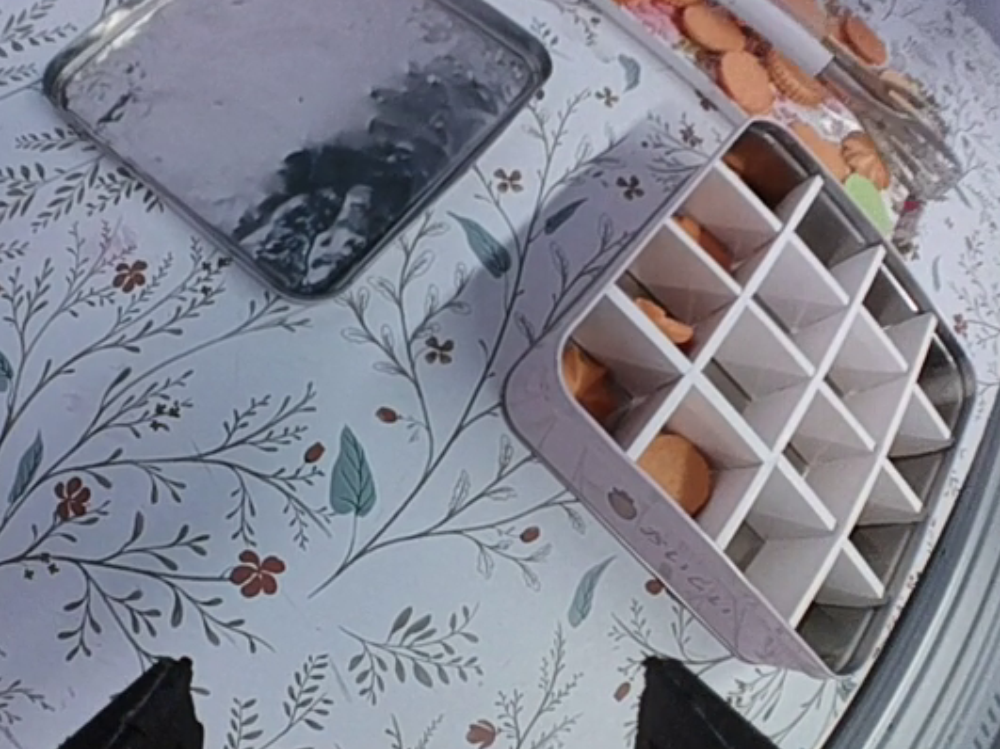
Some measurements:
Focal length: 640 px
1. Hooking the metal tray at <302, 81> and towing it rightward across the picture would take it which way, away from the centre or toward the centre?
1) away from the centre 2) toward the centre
2
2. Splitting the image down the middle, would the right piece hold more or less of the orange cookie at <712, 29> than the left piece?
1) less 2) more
2
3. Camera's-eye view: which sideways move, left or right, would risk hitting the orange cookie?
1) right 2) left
1
